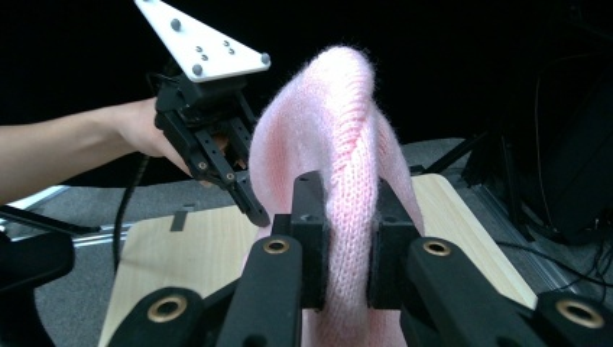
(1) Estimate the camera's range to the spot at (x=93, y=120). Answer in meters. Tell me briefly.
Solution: From the lens, the spot at (x=93, y=120) is about 0.32 meters away.
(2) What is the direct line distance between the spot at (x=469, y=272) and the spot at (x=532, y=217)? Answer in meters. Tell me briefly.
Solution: The Euclidean distance from the spot at (x=469, y=272) to the spot at (x=532, y=217) measures 1.65 meters.
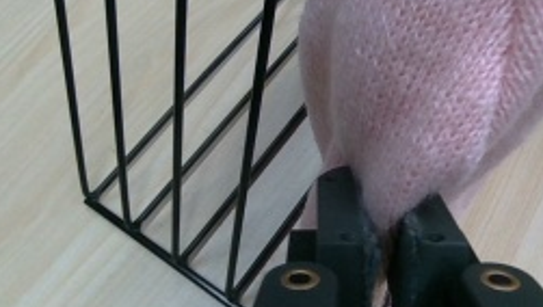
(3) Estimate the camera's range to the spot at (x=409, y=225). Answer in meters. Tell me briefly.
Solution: From the lens, the spot at (x=409, y=225) is about 0.09 meters away.
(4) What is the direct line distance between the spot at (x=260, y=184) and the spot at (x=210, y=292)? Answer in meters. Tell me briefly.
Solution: The Euclidean distance from the spot at (x=260, y=184) to the spot at (x=210, y=292) measures 0.06 meters.
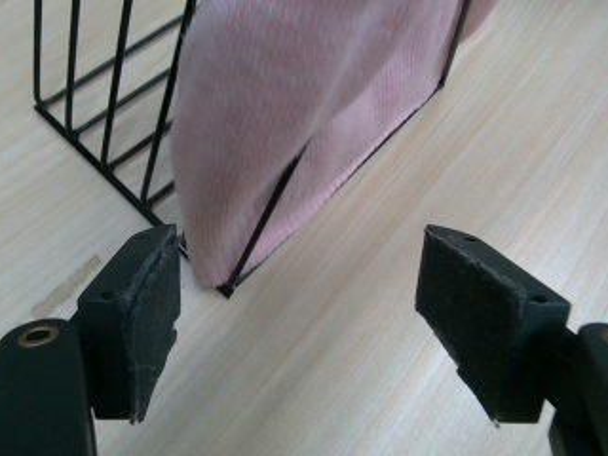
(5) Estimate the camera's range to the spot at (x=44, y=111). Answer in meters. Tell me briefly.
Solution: From the lens, the spot at (x=44, y=111) is about 0.23 meters away.
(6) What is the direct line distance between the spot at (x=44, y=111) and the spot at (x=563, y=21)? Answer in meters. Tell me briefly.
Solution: The Euclidean distance from the spot at (x=44, y=111) to the spot at (x=563, y=21) measures 0.36 meters.
